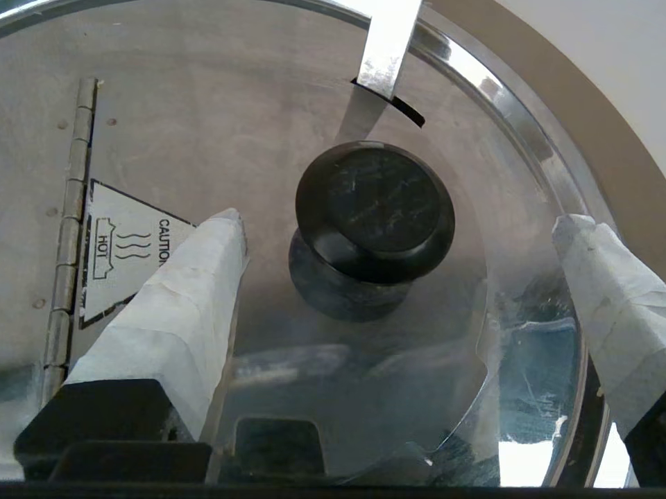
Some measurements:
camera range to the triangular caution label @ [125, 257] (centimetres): 15.2
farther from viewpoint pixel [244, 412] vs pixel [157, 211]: pixel [157, 211]
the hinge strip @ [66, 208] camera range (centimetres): 15.5
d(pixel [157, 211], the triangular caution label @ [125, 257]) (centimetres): 1.9
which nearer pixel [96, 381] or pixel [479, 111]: pixel [96, 381]
